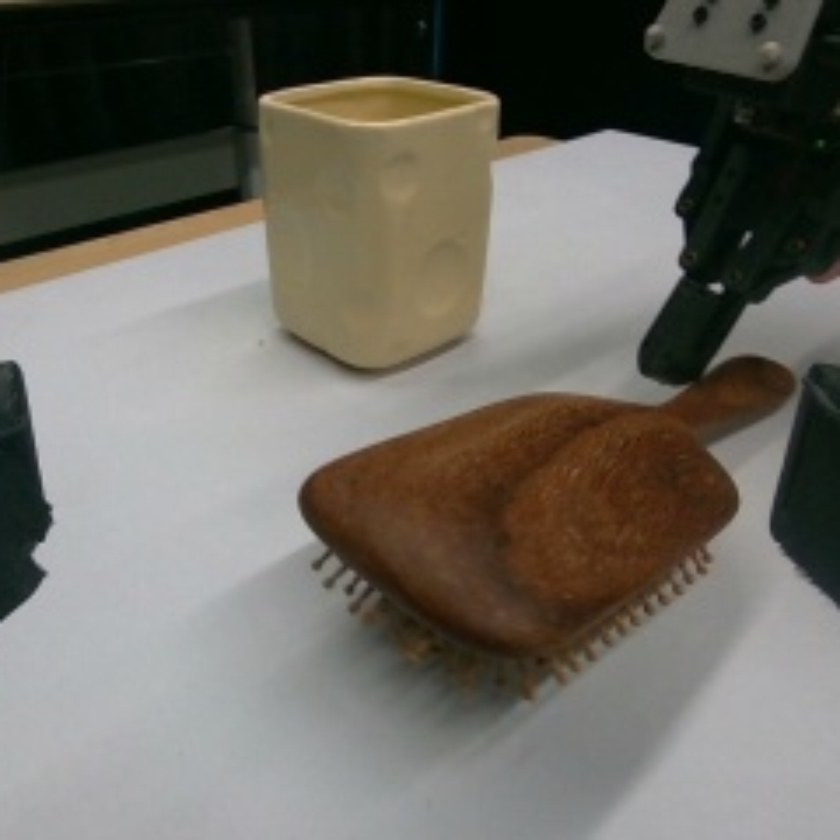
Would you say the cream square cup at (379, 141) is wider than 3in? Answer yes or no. Yes.
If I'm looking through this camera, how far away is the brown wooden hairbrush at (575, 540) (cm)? 18.2cm.
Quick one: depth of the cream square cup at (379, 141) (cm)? 28.1cm.
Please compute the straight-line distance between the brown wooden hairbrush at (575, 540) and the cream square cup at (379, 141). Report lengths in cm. 17.1cm.
